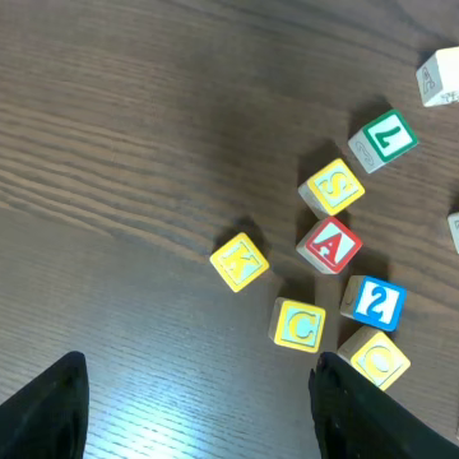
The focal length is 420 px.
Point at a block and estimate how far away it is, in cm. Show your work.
Location: (451, 78)
Edges: (445, 48), (456, 101)
Span in the image = sqrt((456 - 445)^2 + (101 - 48)^2) = 54 px
Physical span ≈ 3.8 cm
Distance from the camera = focal length * physical span / span in the image = 420 * 3.8 / 54 = 29.6 cm
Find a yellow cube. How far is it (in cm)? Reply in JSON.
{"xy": [369, 351], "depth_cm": 27.2}
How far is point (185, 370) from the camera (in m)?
0.303
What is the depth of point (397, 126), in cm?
28.6
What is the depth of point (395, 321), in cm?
27.3
